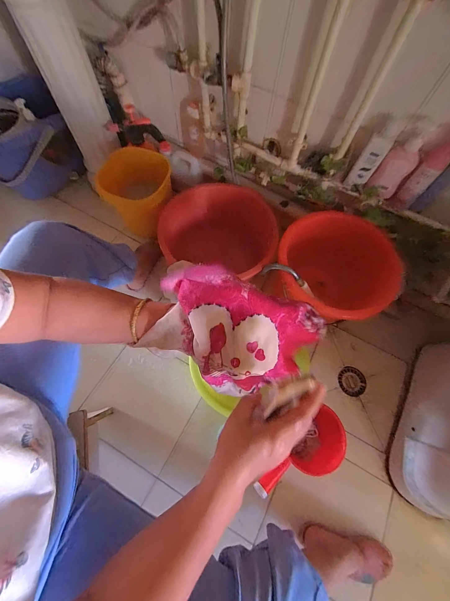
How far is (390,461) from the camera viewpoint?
2.287ft

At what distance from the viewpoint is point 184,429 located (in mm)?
702

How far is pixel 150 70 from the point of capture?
75.6cm

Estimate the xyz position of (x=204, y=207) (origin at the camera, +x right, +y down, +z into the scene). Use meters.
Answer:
(-0.072, -0.324, 0.833)

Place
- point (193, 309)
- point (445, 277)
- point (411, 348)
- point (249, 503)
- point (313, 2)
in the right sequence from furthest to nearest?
point (411, 348) → point (445, 277) → point (249, 503) → point (313, 2) → point (193, 309)

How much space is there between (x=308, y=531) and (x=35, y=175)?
1.50 meters

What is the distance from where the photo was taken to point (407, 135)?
53.8cm

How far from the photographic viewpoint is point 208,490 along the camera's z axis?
0.826ft

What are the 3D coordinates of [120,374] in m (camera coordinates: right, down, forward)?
(-0.335, 0.238, 0.767)

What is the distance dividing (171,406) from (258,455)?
1.830 feet

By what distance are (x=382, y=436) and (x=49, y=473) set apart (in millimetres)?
852

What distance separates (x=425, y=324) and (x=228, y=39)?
101.6 cm

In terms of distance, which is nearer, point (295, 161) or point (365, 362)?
point (295, 161)

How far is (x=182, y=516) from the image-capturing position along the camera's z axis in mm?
254

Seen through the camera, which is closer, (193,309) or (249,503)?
(193,309)

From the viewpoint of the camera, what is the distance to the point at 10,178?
933 millimetres

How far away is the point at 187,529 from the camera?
239 mm

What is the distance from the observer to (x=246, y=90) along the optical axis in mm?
593

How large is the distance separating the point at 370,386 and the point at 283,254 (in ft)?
1.73

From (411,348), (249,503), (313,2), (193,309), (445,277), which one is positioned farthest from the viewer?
(411,348)

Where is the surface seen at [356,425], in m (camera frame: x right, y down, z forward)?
(0.412, 0.389, 0.748)

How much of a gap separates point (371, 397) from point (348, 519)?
1.090 ft
